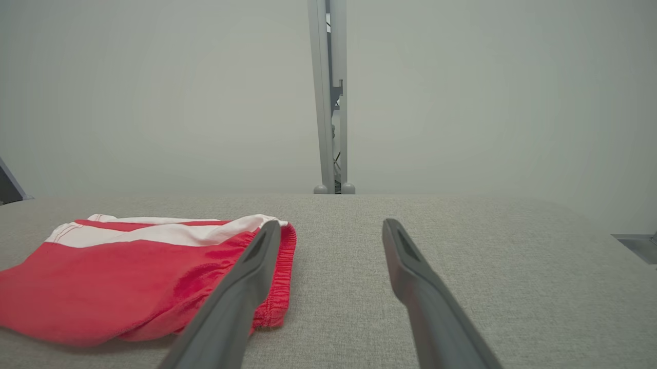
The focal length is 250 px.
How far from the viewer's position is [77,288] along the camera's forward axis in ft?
0.706

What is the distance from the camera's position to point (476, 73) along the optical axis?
0.537 meters

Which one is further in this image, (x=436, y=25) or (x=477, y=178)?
(x=477, y=178)

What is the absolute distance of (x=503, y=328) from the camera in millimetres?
190

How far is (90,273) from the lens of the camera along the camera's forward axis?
23.5cm

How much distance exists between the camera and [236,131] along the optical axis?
643 mm

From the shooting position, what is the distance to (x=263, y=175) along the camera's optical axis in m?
0.703

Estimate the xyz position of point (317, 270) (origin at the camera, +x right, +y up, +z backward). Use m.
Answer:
(-0.010, -0.064, -0.247)

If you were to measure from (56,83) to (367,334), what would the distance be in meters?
0.916

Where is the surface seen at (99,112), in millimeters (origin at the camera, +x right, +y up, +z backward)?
(-590, 242, -634)

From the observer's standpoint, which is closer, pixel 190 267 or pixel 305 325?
pixel 305 325

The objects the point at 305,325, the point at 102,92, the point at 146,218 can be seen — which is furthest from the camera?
the point at 102,92

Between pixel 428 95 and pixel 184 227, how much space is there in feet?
1.834

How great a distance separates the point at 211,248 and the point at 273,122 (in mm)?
455

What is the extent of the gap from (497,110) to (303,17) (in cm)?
47.5

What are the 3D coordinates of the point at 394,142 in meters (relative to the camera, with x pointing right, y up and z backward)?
(0.167, 0.159, -0.637)

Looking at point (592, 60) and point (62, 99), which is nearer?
point (592, 60)

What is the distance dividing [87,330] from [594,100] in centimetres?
90.8

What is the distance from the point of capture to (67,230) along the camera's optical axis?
0.969 feet

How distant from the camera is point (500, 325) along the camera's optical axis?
0.193 m

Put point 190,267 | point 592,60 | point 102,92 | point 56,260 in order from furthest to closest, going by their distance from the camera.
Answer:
point 102,92, point 592,60, point 56,260, point 190,267

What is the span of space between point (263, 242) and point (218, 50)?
621 mm

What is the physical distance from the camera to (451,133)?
0.609 m
